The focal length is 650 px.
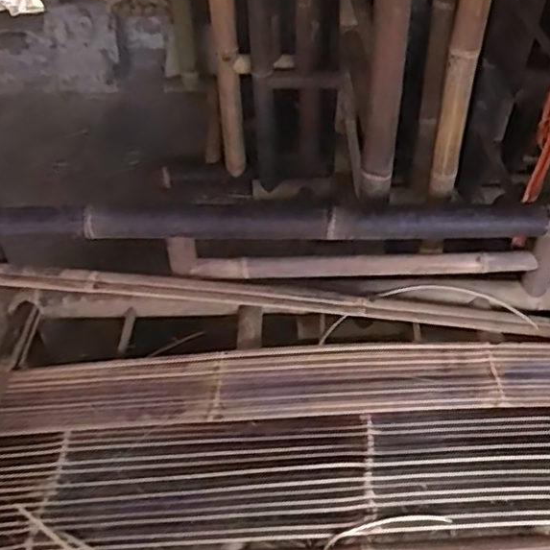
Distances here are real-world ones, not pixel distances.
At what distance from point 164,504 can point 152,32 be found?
6.906ft

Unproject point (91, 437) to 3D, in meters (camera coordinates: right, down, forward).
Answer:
(-0.327, 0.297, 1.262)

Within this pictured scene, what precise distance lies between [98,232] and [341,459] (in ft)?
2.17

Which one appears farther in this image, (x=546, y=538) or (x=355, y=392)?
(x=355, y=392)

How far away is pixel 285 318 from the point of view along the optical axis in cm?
167.4

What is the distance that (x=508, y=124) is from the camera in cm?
189.5

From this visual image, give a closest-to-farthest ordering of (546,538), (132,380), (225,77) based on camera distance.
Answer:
(546,538), (132,380), (225,77)

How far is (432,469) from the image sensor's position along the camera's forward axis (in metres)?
1.14

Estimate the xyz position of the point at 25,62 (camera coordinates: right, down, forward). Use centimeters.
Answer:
(-95.1, -83.3, 267.0)

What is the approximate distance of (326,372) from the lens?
1292mm

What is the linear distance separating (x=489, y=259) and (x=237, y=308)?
0.57 m

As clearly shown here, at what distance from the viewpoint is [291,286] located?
4.736 ft

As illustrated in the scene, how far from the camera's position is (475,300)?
1.43 meters

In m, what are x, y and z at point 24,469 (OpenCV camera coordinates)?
(-0.429, 0.341, 1.223)

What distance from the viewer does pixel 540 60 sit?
1.77 metres

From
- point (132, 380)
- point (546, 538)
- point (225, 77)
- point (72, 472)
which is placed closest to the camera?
point (546, 538)

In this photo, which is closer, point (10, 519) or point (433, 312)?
point (10, 519)

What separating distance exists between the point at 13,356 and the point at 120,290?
0.25 m

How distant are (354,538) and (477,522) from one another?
210 mm

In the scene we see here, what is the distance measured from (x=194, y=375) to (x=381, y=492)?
0.44 meters

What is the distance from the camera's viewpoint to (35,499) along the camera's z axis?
1177mm

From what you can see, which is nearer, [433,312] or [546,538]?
[546,538]

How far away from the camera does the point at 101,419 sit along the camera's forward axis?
1.29 metres
